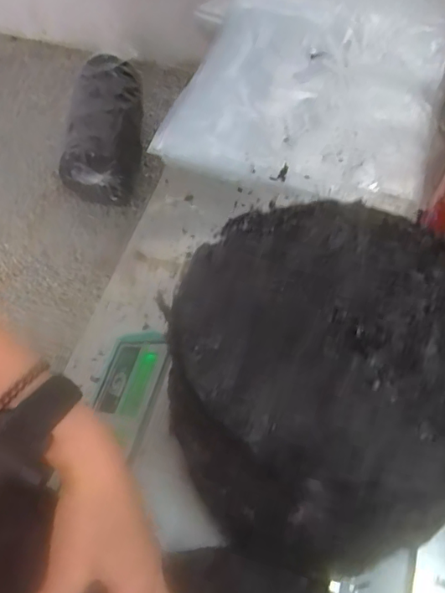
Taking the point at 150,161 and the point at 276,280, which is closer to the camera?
the point at 276,280

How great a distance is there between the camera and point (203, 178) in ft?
2.398

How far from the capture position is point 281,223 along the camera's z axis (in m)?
0.378

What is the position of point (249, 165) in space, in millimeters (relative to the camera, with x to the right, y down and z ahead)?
(37, -185, 731)

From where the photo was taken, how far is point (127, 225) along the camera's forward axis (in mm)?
1445

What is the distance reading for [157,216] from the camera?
701 mm

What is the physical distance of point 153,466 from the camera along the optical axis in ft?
1.460

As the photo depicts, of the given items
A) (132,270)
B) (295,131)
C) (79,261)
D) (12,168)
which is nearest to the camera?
(132,270)

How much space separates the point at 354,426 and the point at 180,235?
1.446 feet

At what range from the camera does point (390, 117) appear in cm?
75.5

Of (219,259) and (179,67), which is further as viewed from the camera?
(179,67)

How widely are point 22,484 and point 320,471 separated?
0.203 meters

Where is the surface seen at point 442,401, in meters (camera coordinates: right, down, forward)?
(0.123, 0.059, 0.301)

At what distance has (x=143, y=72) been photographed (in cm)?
162.9

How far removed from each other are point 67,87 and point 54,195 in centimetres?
39.1

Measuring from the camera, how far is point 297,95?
771 millimetres

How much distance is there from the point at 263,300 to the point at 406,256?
0.349ft

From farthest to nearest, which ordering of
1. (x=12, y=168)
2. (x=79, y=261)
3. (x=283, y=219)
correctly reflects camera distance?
(x=12, y=168), (x=79, y=261), (x=283, y=219)

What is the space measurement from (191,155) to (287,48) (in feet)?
0.818

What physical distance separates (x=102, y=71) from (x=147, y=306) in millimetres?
1046

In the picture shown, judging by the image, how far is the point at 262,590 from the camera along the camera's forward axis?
36.5cm

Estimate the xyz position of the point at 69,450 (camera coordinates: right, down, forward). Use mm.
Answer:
(-91, 91, 308)

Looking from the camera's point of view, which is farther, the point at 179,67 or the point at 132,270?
the point at 179,67
